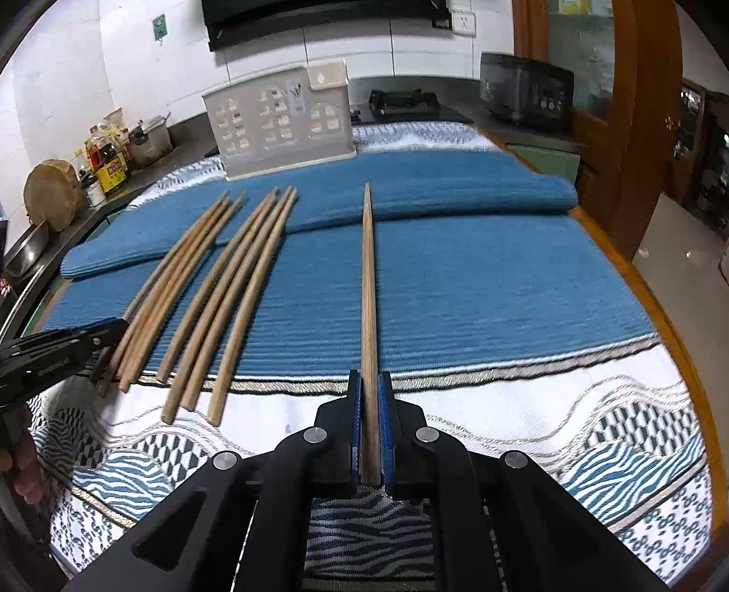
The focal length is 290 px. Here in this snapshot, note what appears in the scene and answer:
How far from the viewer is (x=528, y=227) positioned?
8.79 inches

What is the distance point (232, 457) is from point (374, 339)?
0.10m

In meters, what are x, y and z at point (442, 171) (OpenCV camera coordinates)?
(0.088, -0.143, 0.300)

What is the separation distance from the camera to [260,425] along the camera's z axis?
0.416 ft

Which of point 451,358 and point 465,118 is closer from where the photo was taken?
point 451,358

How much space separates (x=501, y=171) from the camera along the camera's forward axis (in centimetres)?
29.4

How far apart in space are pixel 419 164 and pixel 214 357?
0.30 m

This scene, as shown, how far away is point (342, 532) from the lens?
89 millimetres

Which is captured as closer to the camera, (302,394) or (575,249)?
(302,394)

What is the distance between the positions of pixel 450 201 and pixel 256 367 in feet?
0.67

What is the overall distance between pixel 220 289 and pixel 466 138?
431mm

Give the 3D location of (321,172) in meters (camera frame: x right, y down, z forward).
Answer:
(-0.052, -0.151, 0.330)

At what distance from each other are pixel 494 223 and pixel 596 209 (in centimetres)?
77.1

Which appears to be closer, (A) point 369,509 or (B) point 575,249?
(A) point 369,509

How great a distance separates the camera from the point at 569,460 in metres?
0.09

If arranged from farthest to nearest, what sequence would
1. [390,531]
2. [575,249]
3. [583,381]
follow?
[575,249]
[583,381]
[390,531]

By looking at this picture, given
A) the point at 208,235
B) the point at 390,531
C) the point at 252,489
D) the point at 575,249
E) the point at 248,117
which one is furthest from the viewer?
the point at 248,117

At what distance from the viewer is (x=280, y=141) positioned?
13.04 inches

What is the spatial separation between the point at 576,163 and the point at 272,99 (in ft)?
2.72

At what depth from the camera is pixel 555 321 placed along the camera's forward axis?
15.2cm

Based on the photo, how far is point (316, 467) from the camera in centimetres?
6.5

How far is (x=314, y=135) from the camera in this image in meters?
0.33

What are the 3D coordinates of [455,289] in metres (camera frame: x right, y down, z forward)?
(0.059, -0.004, 0.179)
